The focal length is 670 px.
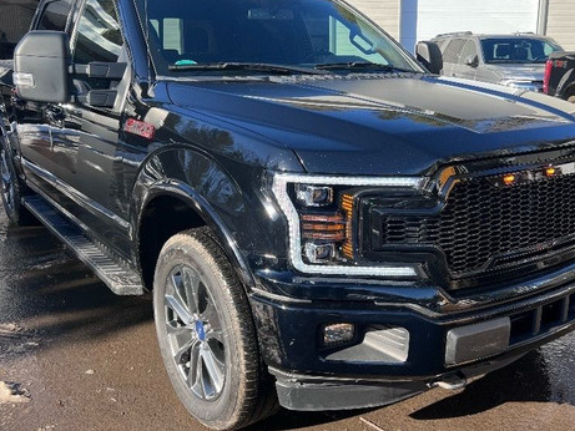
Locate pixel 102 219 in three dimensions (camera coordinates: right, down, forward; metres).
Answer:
(-1.03, 0.02, 3.80)

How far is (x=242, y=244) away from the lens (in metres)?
2.49

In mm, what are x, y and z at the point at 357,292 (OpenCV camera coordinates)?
(242, 265, 2302)

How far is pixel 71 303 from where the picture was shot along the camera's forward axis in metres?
4.44

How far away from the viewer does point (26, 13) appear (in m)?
23.6

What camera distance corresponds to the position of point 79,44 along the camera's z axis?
13.8ft

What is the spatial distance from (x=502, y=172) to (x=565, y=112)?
75 cm

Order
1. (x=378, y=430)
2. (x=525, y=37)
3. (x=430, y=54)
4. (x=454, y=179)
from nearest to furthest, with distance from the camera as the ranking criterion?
1. (x=454, y=179)
2. (x=378, y=430)
3. (x=430, y=54)
4. (x=525, y=37)

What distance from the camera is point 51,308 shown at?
436 centimetres

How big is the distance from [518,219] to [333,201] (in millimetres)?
756

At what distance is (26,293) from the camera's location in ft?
15.1

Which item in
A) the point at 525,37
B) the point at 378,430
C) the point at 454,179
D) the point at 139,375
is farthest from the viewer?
the point at 525,37

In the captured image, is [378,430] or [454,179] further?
[378,430]

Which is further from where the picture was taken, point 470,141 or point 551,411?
point 551,411

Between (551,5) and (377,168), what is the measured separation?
50.5 ft

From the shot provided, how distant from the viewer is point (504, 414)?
10.1 feet

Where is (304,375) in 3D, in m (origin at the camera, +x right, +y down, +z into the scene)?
(0.06, 0.58, 2.41)

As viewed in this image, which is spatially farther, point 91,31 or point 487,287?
point 91,31

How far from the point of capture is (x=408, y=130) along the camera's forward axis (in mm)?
2434

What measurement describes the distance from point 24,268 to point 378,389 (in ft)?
11.6

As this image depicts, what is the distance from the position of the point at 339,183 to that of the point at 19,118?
3786 mm

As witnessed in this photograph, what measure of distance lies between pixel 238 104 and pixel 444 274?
111 centimetres

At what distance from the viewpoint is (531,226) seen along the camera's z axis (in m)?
2.57
